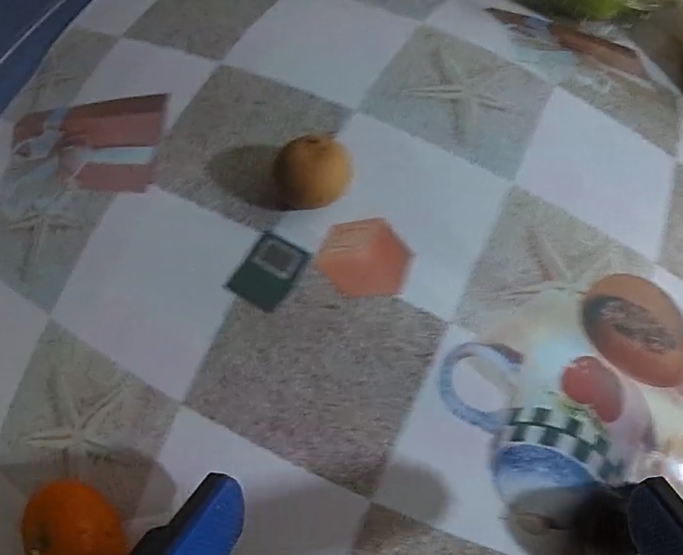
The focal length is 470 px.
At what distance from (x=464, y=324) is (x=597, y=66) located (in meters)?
0.159

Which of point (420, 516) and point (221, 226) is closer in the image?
point (420, 516)

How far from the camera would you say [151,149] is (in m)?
0.173

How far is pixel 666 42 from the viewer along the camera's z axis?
8.38 inches

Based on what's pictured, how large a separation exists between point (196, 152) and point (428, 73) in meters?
0.100

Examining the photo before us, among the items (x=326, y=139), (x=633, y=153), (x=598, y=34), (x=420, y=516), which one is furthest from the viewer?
(x=598, y=34)

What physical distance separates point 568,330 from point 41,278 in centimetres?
19.9

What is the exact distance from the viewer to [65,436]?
13.6 cm

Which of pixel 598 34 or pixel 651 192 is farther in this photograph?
pixel 598 34

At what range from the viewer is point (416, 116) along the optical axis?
17.5cm

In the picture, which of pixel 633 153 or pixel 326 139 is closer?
pixel 326 139

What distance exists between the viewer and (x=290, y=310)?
5.88 inches

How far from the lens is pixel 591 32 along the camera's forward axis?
20.8cm

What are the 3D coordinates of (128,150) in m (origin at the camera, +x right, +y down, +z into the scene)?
(-0.090, -0.054, 0.174)

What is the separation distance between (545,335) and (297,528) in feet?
0.338

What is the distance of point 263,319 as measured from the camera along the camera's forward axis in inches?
5.84

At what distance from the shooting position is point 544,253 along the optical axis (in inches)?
6.11

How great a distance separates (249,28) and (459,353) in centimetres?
17.2

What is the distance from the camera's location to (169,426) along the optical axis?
0.449 feet

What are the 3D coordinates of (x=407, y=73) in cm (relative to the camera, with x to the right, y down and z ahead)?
(2.4, -8.7, 18.3)

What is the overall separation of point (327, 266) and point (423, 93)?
85 mm

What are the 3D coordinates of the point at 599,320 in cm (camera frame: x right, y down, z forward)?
(9.1, 1.4, 14.7)

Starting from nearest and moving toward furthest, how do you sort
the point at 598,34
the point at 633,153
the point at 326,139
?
the point at 326,139 < the point at 633,153 < the point at 598,34
